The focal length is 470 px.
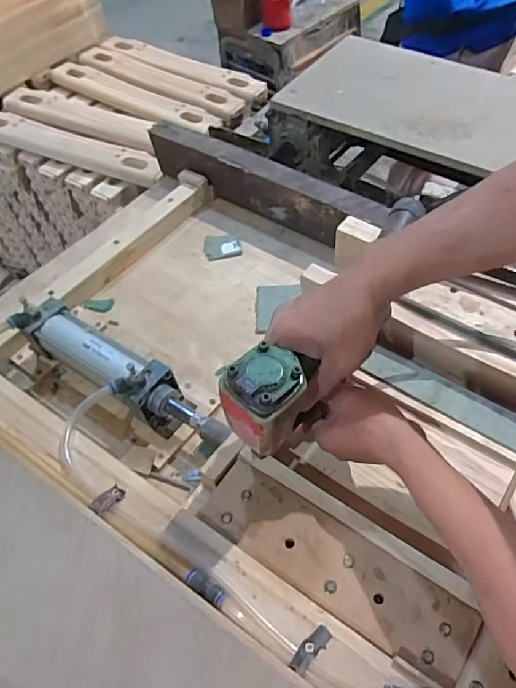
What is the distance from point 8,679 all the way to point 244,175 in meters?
0.727

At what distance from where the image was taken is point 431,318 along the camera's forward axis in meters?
0.600

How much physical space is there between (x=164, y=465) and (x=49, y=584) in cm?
22.7

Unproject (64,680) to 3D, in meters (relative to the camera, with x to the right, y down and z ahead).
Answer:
(-0.137, 0.239, 0.313)

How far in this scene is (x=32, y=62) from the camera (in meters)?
1.255

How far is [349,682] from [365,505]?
0.638ft

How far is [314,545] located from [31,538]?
24.8 centimetres

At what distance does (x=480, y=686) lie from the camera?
33.0 centimetres

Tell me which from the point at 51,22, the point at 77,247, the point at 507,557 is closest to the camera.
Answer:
the point at 507,557

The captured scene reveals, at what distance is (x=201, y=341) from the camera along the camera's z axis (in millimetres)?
705

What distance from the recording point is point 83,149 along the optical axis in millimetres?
1081

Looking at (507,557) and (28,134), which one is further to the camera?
(28,134)

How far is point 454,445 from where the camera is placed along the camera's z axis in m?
0.541

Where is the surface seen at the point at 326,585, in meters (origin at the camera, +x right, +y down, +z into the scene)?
(0.065, 0.230, 0.406)

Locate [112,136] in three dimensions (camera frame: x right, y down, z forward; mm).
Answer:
(-299, -426, 1105)

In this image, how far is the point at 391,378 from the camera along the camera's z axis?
601 millimetres

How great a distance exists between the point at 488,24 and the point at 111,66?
0.875 meters

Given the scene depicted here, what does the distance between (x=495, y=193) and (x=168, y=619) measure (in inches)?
16.11

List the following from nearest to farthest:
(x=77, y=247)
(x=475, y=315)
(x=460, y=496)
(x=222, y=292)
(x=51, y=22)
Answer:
(x=460, y=496) < (x=475, y=315) < (x=222, y=292) < (x=77, y=247) < (x=51, y=22)

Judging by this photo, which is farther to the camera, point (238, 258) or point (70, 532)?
point (238, 258)

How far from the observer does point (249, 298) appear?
0.744 m

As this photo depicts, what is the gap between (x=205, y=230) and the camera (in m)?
0.857

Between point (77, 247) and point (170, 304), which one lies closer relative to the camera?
point (170, 304)
